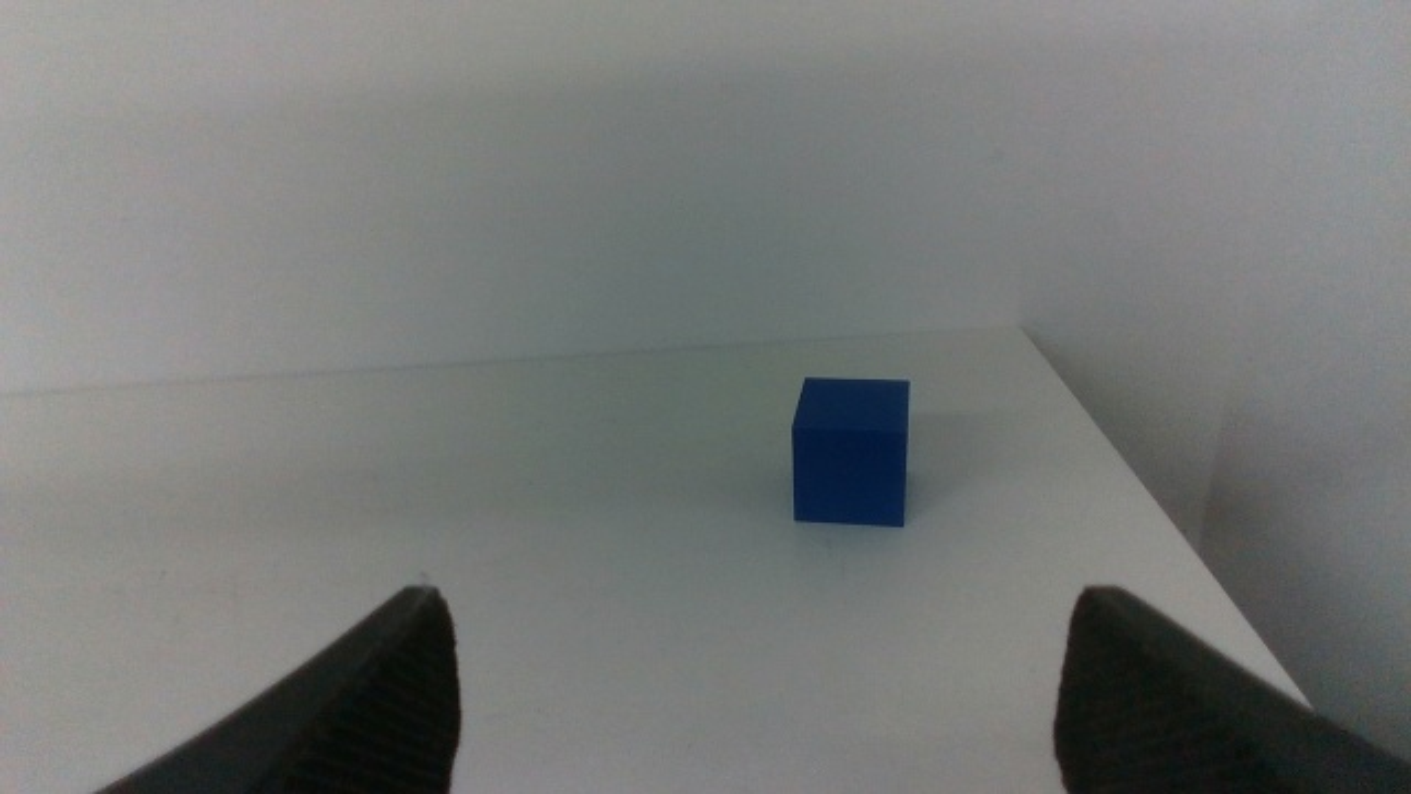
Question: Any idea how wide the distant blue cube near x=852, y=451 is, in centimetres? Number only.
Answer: 5.0

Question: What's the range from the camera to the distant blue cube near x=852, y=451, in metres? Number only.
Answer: 0.441

